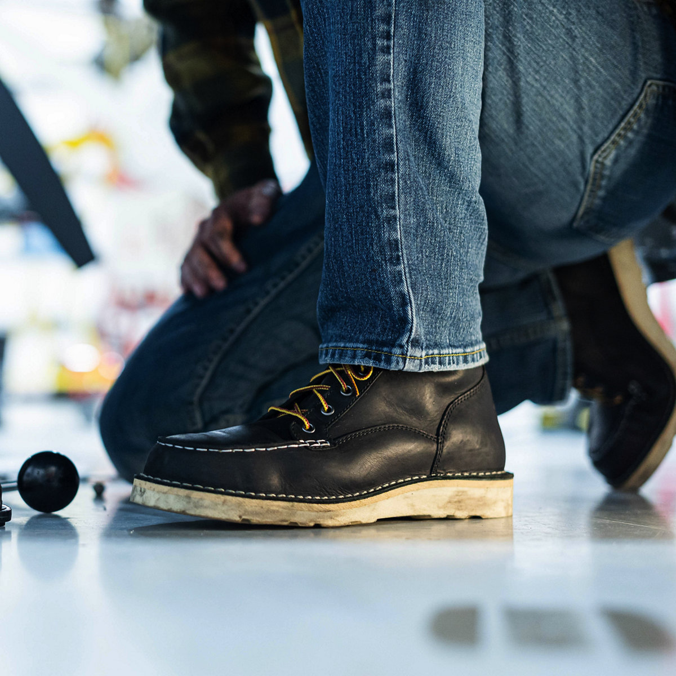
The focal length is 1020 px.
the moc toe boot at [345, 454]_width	4.8 inches
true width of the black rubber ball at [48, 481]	2.0 inches
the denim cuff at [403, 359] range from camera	31.4 inches
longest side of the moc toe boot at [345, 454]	11.5 inches
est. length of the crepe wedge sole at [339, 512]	11.6 inches
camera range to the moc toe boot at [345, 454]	31.2 inches
